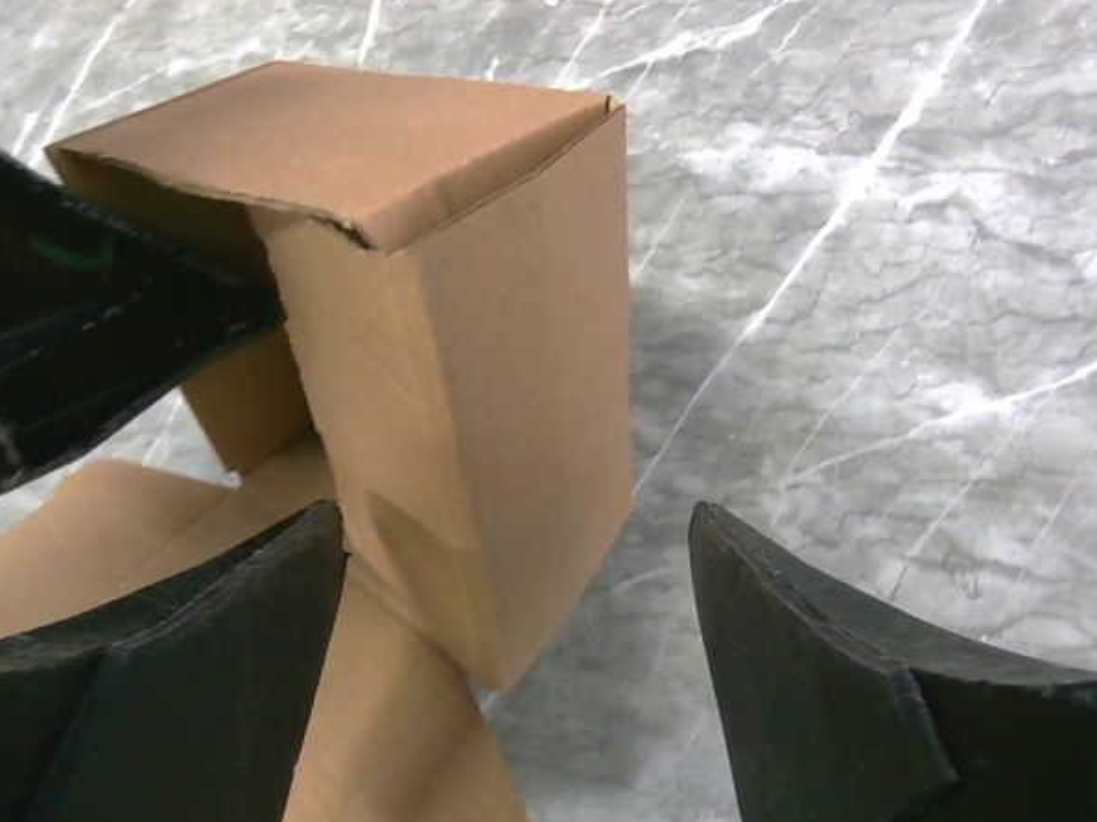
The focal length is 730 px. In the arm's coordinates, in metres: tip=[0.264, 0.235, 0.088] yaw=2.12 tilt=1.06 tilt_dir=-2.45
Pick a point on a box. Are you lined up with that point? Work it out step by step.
Box: pixel (437, 222)
Going straight down, the gripper lands at: (513, 521)
Offset right in the image ≈ 0.006 m, ignoring height (the point only appears left of the landing spot because of the viewpoint)
Offset up in the image ≈ 0.039 m
Image right, in the arm's axes = (cos(yaw), sin(yaw)) = (cos(2.12), sin(2.12)) = (-0.522, 0.853)
Image up, in the arm's axes = (-sin(yaw), cos(yaw)) = (-0.853, -0.522)
Move = offset right * image right + offset up * image up = 0.006 * (-0.522, 0.853) + 0.039 * (-0.853, -0.522) = (-0.036, -0.015) m
New position = tip + move = (0.264, 0.235) + (-0.036, -0.015) = (0.228, 0.220) m
Distance to move = sqrt((-0.036)^2 + (-0.015)^2) = 0.039 m
Lined up (within 0.02 m)? 0.039 >= 0.02, so no
